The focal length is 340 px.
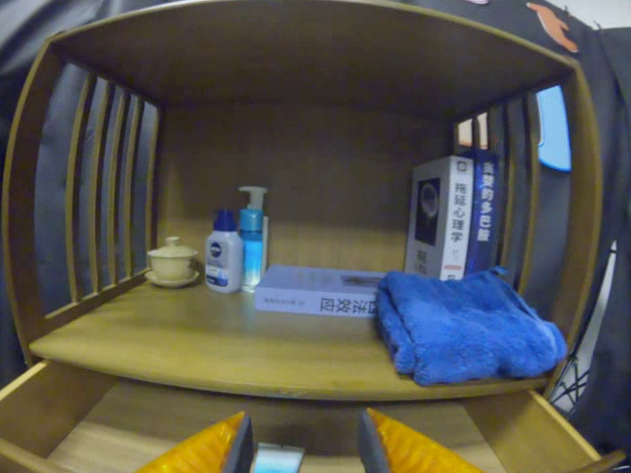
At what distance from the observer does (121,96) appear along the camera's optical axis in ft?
1.348

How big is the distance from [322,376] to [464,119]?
54.6 cm

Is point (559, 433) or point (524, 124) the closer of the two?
point (559, 433)

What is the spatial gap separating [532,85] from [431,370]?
416mm

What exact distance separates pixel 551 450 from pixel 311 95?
642 mm

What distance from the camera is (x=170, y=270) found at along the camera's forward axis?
0.485 metres

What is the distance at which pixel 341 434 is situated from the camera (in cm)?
30.5

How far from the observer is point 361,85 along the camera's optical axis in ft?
1.533

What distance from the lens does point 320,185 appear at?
0.598m

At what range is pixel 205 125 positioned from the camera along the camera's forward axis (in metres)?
0.578

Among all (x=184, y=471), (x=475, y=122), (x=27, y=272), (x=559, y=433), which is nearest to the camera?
(x=184, y=471)

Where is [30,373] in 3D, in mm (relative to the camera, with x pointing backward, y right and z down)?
(-209, -280, 135)

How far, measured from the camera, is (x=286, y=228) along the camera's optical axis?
60.0cm

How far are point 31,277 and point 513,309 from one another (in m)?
0.501

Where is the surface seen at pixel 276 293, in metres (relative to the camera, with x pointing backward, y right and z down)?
(-0.427, -0.051, 0.084)

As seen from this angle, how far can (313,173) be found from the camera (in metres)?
0.596

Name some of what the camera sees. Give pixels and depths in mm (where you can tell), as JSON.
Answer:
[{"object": "wooden drawer", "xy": [34, 410]}, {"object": "small lidded cup", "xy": [172, 261], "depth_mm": 484}, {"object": "countertop", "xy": [217, 343], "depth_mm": 310}, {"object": "folded blue towel", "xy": [463, 326], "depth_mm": 261}, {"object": "flat-lying book", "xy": [320, 290], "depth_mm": 434}]

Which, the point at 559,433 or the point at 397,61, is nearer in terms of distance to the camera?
the point at 559,433
